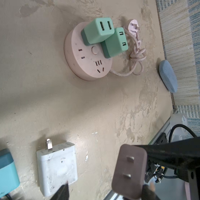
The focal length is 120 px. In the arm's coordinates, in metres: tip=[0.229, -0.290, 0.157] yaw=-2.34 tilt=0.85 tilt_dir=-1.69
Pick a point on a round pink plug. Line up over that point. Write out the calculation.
Round pink plug: pixel (134, 27)
Spot straight below the gripper: (49, 139)
Error right in the picture: about 0.235 m
Error up in the picture: about 0.265 m
Picture right, in the arm's axes = (cos(yaw), sin(yaw)) = (cos(-2.34), sin(-2.34)) = (-0.696, -0.718)
Picture up, in the arm's axes = (-sin(yaw), cos(yaw)) = (0.718, -0.696)
Move = error right * picture right + error up * picture up = 0.235 * (-0.696, -0.718) + 0.265 * (0.718, -0.696) = (0.027, -0.353) m
Goal = tip + move = (0.229, -0.290) + (0.027, -0.353) = (0.256, -0.643) m
Length of the move = sqrt(0.027^2 + (-0.353)^2) = 0.354 m
Lined up before the move (within 0.02 m)? 0.354 >= 0.02, so no
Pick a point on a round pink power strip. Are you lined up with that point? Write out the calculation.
Round pink power strip: pixel (87, 54)
Spot straight below the gripper: (49, 139)
Error right in the picture: about 0.062 m
Error up in the picture: about 0.140 m
Picture right, in the arm's axes = (cos(yaw), sin(yaw)) = (cos(-2.34), sin(-2.34)) = (-0.696, -0.718)
Picture up, in the arm's axes = (-sin(yaw), cos(yaw)) = (0.718, -0.696)
Move = error right * picture right + error up * picture up = 0.062 * (-0.696, -0.718) + 0.140 * (0.718, -0.696) = (0.057, -0.142) m
Goal = tip + move = (0.229, -0.290) + (0.057, -0.142) = (0.286, -0.432) m
Length of the move = sqrt(0.057^2 + (-0.142)^2) = 0.153 m
Lined up (within 0.02 m)? 0.153 >= 0.02, so no
